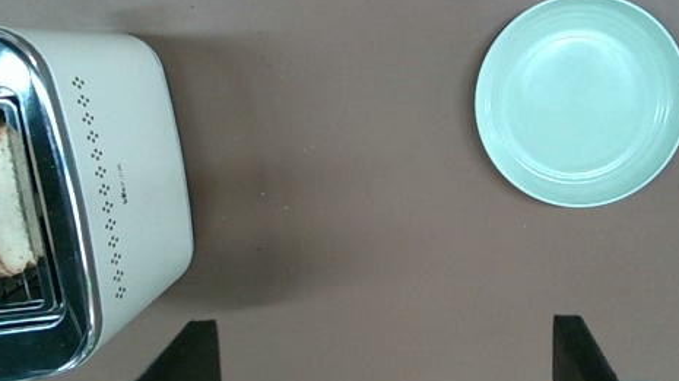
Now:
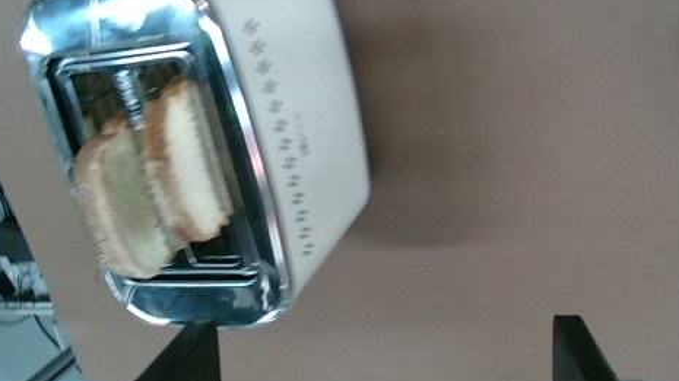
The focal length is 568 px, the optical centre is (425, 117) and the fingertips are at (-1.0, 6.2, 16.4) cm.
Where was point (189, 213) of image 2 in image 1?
out of view
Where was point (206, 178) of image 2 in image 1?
[18, 217]
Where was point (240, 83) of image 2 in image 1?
[61, 130]
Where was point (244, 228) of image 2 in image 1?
[53, 270]
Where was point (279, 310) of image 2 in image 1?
[83, 356]
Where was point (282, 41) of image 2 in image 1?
[109, 99]
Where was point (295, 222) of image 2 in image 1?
[109, 264]
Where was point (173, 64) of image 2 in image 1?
out of view
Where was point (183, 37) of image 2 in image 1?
[8, 87]
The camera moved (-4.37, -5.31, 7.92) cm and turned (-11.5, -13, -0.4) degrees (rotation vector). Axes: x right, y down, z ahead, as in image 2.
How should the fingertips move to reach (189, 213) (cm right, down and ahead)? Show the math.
Match in image 1: out of view, so can't triangulate
Estimated depth ~ 34.5 cm
Right of the camera ~ -14.5 cm
Down from the camera ~ 5.9 cm
Offset = (right, down, depth) - fingertips = (-14.5, 5.9, 34.5) - (-1.0, 6.2, 16.4) = (-13.5, -0.3, 18.1) cm
Would the fingertips close on that exact spot? no
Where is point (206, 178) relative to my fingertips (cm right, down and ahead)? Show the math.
Match in image 1: (18, 217)
Lens distortion: small
Without the rotation = (18, 217) rotated by (11.5, 13, 0.4) degrees = (192, 95)
Parallax in y = 95 - 178 = -83 px
Pixels from centre = 95 - 117 = -22 px
Depth = (focal length * move down - pixels from centre * move ahead) / parallax = (568 * (-5.31) - (-22) * 7.92) / (-83) = (-3016.08 - (-174.24)) / (-83) = -2841.84 / (-83) = 34.2 cm
Right of the camera = (x - centre x) * depth / focal length = (206 - 425) * 34.2 / 568 = -13.2 cm
Down from the camera = (y - centre y) * depth / focal length = (178 - 117) * 34.2 / 568 = 3.7 cm
Offset = (right, down, depth) - fingertips = (-13.2, 3.7, 34.2) - (-1.0, 6.2, 16.4) = (-12.2, -2.5, 17.8) cm
Would the fingertips close on that exact spot? no
